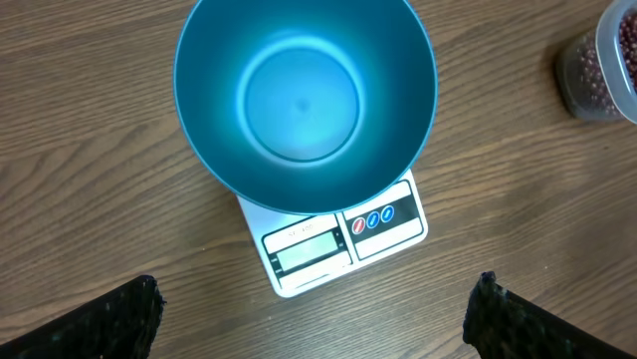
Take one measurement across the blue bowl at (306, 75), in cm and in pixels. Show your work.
Actual size ≈ 16.2 cm
Edge pixels: (177, 107), (435, 107)
Size in the image = 435 − 177 = 258 px
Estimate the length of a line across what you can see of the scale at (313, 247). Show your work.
Actual size ≈ 15.1 cm
Edge pixels: (258, 250), (416, 190)
Size in the image = √((416 − 258)² + (250 − 190)²) = 169 px
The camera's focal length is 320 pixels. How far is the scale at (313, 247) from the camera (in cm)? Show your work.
Distance = focal length × actual size ÷ size in the image = 320 × 15.1 ÷ 169 = 28.6 cm
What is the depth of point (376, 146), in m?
0.25
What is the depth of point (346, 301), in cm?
30.8
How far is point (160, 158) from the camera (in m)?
0.29
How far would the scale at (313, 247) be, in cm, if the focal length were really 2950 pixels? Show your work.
Distance = focal length × actual size ÷ size in the image = 2950 × 15.1 ÷ 169 = 263.6 cm
